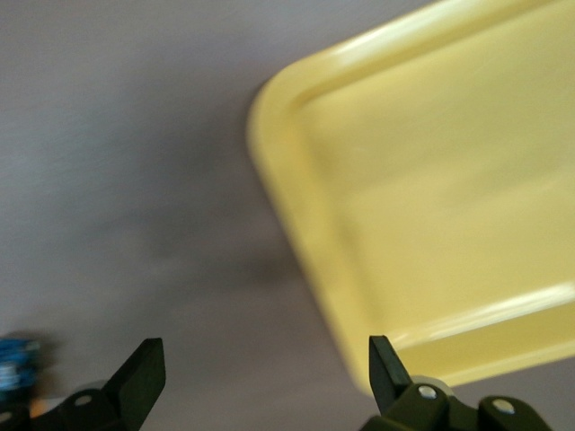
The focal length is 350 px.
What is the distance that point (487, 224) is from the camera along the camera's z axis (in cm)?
24.0

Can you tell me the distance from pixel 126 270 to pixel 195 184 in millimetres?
89

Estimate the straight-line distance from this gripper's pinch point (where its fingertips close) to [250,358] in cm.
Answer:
14.4

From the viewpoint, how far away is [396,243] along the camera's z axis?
24.6 cm

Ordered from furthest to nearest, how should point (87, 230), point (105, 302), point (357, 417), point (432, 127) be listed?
point (357, 417), point (105, 302), point (87, 230), point (432, 127)

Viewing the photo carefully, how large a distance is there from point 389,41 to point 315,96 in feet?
0.16

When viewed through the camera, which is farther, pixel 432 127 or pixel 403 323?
pixel 403 323

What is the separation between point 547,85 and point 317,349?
24.2 cm

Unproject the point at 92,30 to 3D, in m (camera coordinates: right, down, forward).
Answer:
(-0.107, -0.101, 0.186)

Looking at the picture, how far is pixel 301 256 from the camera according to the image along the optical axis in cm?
24.9

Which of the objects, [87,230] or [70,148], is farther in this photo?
[87,230]

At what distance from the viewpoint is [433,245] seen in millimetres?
247

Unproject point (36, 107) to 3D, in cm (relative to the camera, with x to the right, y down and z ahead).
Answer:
(-15.0, -6.5, 20.3)

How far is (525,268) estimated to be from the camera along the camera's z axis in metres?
0.26

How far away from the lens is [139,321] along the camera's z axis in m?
0.27

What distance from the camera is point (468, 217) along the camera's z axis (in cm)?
23.8

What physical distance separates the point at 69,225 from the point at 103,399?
0.17 metres

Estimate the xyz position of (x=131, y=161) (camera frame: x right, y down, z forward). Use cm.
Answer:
(-9.9, -3.5, 21.8)

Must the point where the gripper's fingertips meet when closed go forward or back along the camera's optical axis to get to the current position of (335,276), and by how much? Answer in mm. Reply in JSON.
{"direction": "forward", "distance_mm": 64}

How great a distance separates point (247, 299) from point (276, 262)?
1.58 inches

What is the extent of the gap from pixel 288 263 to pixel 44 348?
220mm

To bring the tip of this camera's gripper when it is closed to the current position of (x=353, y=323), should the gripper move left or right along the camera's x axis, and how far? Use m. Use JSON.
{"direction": "right", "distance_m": 0.056}

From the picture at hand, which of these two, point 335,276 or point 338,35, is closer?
point 338,35

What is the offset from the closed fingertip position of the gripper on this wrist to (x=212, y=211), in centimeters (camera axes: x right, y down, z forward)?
(-4.1, -6.3, 6.9)

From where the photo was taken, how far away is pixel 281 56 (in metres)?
0.19

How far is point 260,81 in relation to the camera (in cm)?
19.8

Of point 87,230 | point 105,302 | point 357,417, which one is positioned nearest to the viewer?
point 87,230
